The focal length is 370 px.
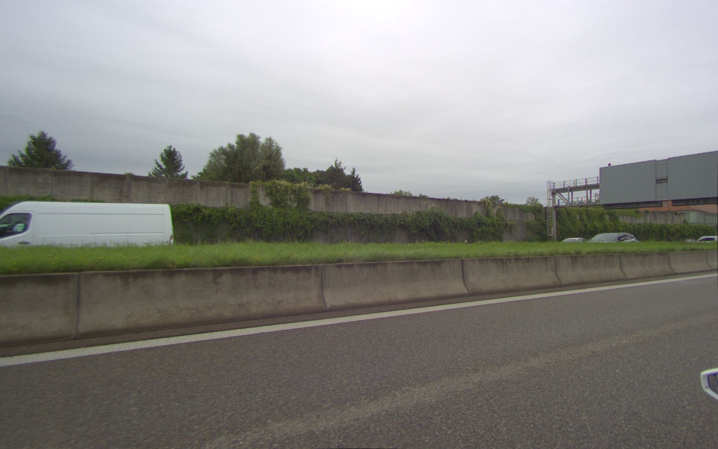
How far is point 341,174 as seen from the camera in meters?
57.8

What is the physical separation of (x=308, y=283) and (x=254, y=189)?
3007 cm

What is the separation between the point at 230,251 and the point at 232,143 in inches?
2281

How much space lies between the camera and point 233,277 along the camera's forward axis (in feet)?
19.3

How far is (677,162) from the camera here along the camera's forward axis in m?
44.0

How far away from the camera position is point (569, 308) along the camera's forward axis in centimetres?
695

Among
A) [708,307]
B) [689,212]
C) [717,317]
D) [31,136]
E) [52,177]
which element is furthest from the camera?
[689,212]

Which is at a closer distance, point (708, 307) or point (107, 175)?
point (708, 307)

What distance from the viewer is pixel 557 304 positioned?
24.0 feet

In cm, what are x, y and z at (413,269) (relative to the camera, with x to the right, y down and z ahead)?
(108, 85, 775)

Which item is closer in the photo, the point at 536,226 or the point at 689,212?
the point at 536,226

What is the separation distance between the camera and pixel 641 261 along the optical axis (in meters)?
12.8

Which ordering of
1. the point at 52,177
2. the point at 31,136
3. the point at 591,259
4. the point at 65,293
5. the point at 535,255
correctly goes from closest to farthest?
the point at 65,293 → the point at 535,255 → the point at 591,259 → the point at 52,177 → the point at 31,136

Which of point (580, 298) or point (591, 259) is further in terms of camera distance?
point (591, 259)

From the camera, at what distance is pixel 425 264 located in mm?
7975

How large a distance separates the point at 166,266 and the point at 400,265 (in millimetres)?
4232

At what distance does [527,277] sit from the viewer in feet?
31.3

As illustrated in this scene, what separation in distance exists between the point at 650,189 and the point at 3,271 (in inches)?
2302

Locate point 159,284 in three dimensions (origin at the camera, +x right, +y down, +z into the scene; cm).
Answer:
(-294, 80, 534)

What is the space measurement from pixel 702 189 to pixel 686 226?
35598 millimetres

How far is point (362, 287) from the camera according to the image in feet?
23.2

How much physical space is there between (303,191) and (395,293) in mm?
30747

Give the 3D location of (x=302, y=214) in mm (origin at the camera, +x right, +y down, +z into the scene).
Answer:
(-5841, -1163, 36355)
